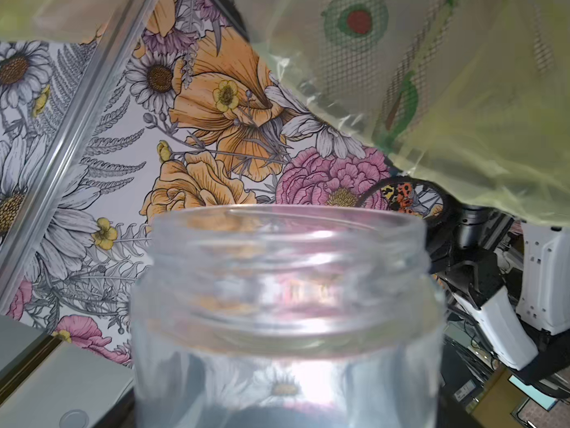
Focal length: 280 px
**depth of pixel (x=155, y=388)**
Approximately 6 centimetres.

**If you measured from the camera, would pixel (x=139, y=187) or pixel (x=356, y=17) be closer?**
Pixel (x=356, y=17), by the look of it.

**How far away does pixel (x=72, y=168) sit from the point where this was shot?**
Close to 59 centimetres.

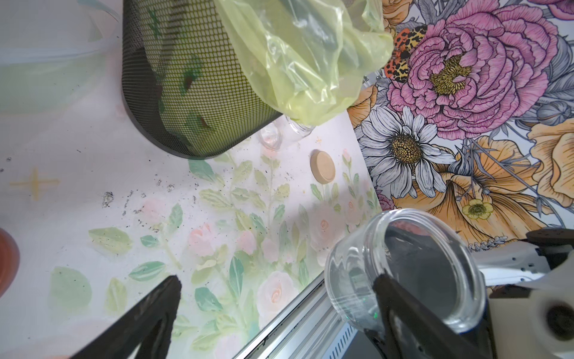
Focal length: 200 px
**depth of pixel (x=459, y=109)**
Approximately 59 centimetres.

**If you measured from the camera, would pixel (x=334, y=169) or pixel (x=172, y=175) be closer?**
Pixel (x=172, y=175), by the look of it.

**How far away does pixel (x=95, y=48) sit from the point where this was shot?**
Close to 28 centimetres.

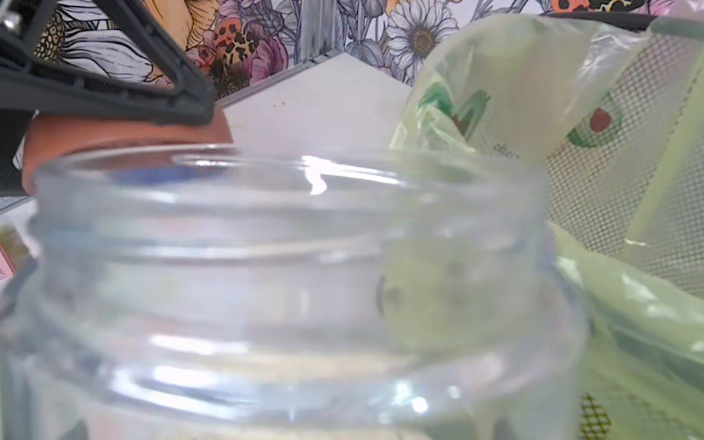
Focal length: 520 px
**depth of pixel (x=681, y=1)**
Approximately 28 centimetres.

**If you measured from the camera, would pixel (x=652, y=118) or pixel (x=655, y=320) be closer?**
Pixel (x=655, y=320), by the look of it.

**How far away does pixel (x=414, y=15) sit from the point where this was shot?**
Close to 71 centimetres.

